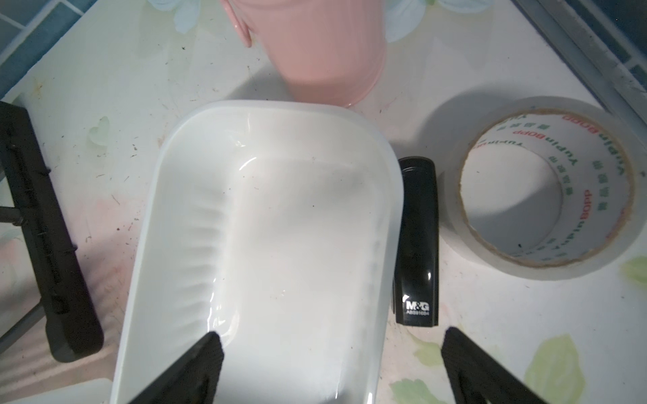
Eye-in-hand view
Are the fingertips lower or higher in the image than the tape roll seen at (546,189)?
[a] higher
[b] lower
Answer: b
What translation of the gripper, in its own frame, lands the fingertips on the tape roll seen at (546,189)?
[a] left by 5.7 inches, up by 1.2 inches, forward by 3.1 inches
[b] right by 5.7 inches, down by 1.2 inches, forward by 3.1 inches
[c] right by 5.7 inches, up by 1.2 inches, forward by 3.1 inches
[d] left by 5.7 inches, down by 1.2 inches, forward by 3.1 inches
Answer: c
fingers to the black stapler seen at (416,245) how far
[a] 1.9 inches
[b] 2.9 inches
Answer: b
